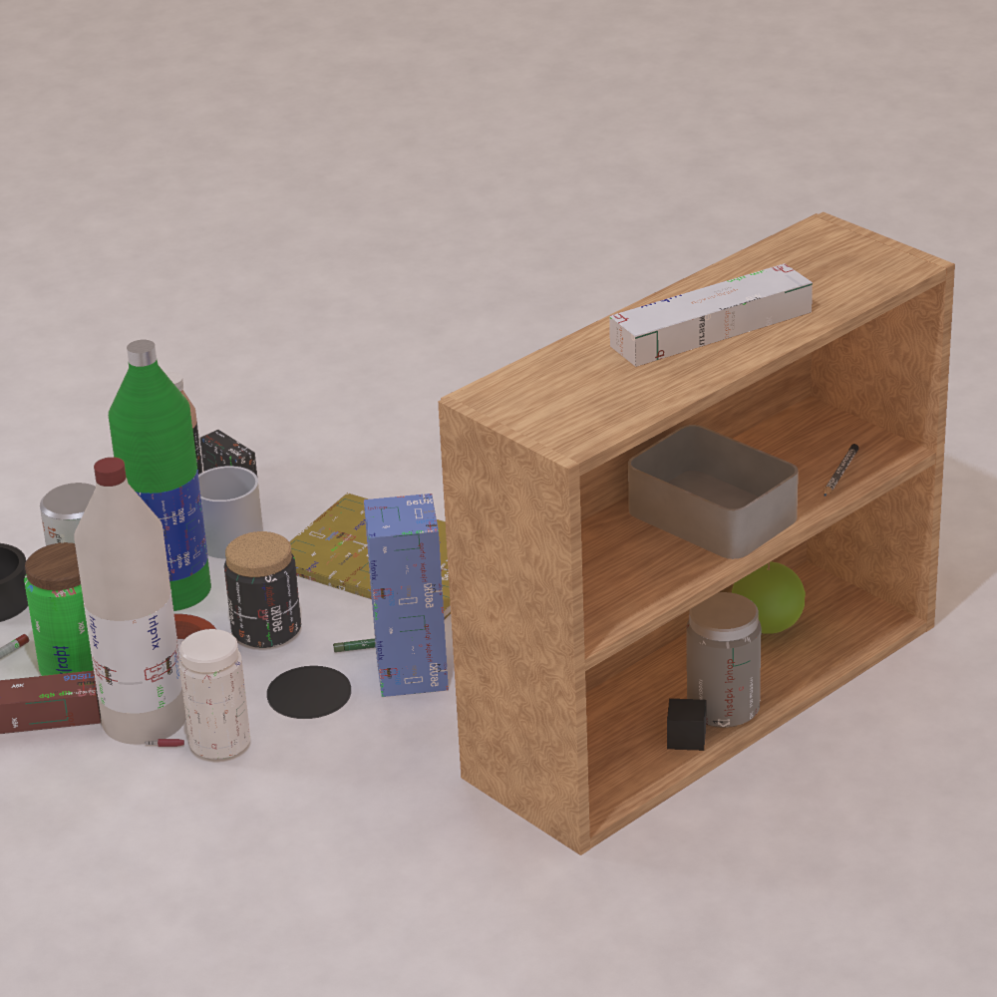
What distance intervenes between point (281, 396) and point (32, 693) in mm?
701

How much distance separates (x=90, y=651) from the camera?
2801 mm

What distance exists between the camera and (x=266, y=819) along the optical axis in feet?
8.59

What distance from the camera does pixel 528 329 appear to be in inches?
135.83

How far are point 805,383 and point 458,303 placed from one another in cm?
81.0

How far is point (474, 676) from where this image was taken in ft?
8.43

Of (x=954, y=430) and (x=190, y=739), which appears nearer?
(x=190, y=739)

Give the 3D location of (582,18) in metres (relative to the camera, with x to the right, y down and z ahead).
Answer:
(0.138, -0.786, 4.341)

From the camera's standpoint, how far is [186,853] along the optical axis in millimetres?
2579

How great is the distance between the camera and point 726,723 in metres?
2.68

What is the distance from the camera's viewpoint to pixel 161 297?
3.57 meters

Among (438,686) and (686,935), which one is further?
(438,686)

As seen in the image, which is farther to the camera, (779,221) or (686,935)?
(779,221)

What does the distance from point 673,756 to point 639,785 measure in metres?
0.06

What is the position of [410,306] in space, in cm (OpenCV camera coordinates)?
(-11.7, -25.5, 351.7)

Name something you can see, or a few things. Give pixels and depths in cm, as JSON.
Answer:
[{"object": "block", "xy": [686, 724], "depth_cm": 264.6}, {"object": "bottle", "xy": [163, 467], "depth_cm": 283.6}]

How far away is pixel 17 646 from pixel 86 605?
0.800ft

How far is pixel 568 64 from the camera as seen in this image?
418.3 cm
